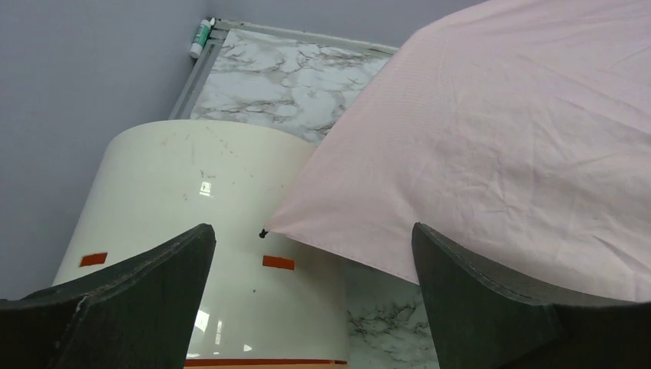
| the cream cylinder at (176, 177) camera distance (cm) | 22.5 |
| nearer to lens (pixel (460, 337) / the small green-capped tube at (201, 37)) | pixel (460, 337) |
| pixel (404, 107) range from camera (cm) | 16.1 |
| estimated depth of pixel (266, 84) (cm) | 60.6 |
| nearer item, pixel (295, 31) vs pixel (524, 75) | pixel (524, 75) |
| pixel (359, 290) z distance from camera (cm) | 44.8 |
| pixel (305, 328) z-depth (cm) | 20.7 |
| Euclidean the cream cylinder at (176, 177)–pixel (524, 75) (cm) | 20.9 |
